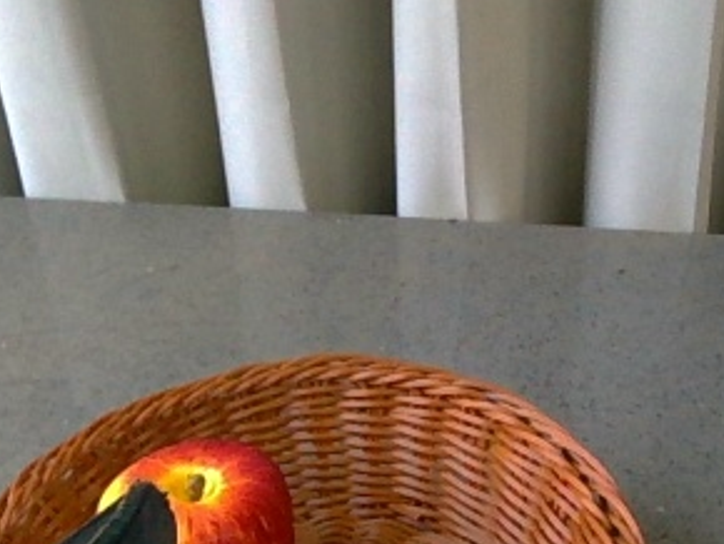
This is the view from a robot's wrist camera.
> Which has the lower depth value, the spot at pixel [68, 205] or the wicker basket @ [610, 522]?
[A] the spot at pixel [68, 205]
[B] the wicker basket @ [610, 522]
B
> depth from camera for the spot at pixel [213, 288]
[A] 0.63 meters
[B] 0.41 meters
A
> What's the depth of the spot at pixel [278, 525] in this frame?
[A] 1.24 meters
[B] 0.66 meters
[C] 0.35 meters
C
